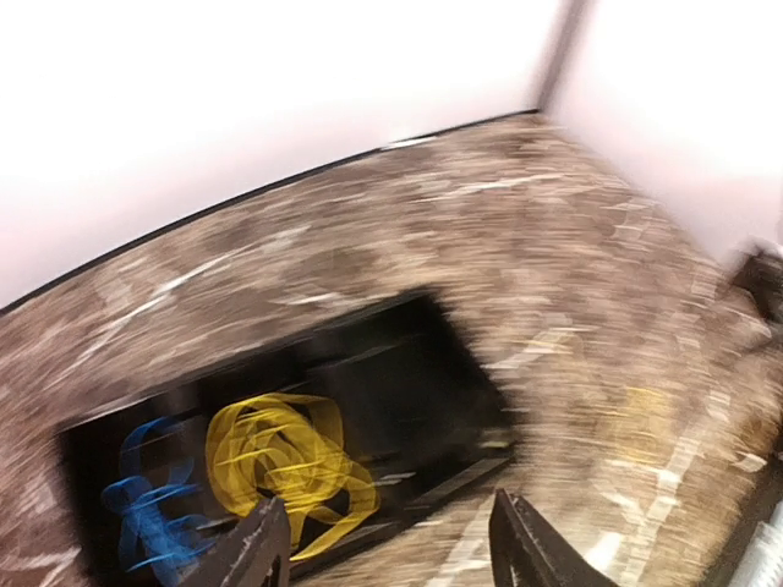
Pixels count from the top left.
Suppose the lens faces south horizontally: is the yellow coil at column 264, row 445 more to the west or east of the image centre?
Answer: east
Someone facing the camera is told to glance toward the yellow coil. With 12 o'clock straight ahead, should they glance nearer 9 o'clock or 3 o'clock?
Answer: 3 o'clock
